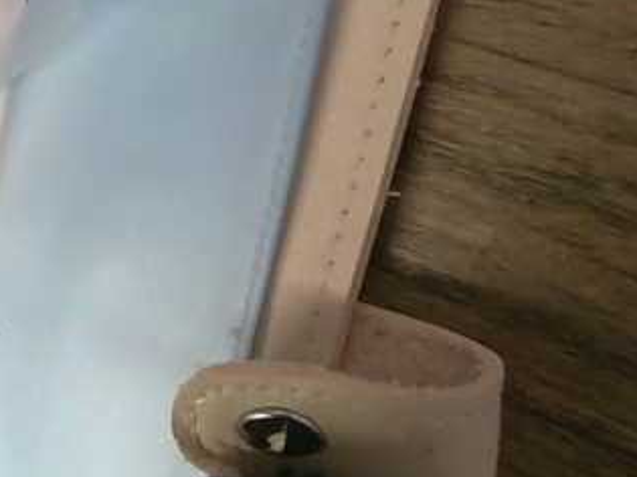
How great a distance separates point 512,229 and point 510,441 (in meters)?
0.023

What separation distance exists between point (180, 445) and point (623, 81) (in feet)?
0.197

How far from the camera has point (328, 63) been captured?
88mm

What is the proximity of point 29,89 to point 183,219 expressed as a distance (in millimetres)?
27

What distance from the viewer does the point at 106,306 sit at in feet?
0.324

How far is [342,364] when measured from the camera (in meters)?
0.090

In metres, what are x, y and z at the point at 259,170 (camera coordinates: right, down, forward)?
(-0.007, -0.008, 0.090)

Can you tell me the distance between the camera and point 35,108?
0.325 ft

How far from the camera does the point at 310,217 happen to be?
8.9cm

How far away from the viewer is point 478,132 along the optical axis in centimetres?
8.7

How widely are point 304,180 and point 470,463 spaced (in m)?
0.035

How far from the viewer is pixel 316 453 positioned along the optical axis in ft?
0.268

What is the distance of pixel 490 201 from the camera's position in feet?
0.284

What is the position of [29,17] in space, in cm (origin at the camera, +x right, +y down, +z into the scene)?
(-3.6, -2.8, 9.6)

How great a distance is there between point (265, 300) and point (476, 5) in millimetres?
40

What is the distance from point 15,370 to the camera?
0.348ft

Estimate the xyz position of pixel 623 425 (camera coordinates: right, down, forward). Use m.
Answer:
(0.031, 0.019, 0.083)

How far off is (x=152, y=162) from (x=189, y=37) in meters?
0.016
